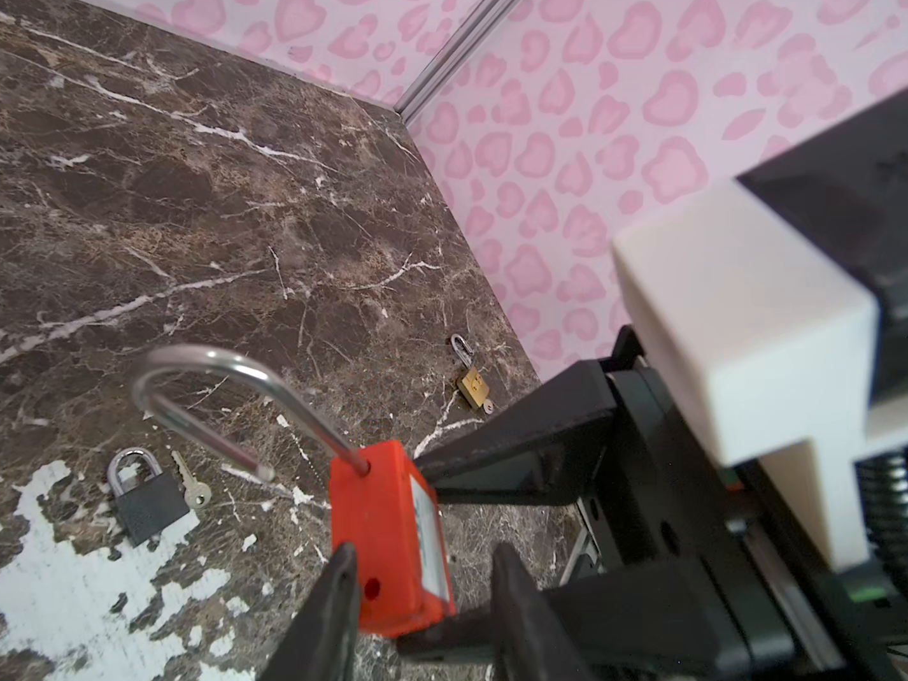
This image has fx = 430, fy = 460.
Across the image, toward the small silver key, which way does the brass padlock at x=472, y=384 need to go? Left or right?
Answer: Left.
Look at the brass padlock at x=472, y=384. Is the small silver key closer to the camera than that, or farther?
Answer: Closer.
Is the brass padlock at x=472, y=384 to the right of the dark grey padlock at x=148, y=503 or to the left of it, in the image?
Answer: Right.
